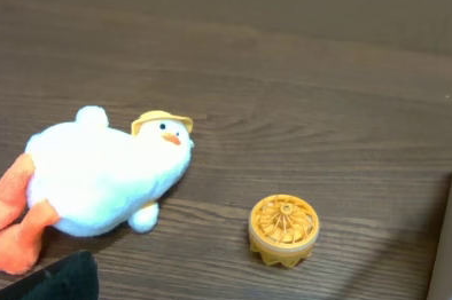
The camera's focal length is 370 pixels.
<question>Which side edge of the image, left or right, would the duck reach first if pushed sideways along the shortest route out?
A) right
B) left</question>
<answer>B</answer>
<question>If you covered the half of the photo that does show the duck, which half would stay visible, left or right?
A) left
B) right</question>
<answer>B</answer>
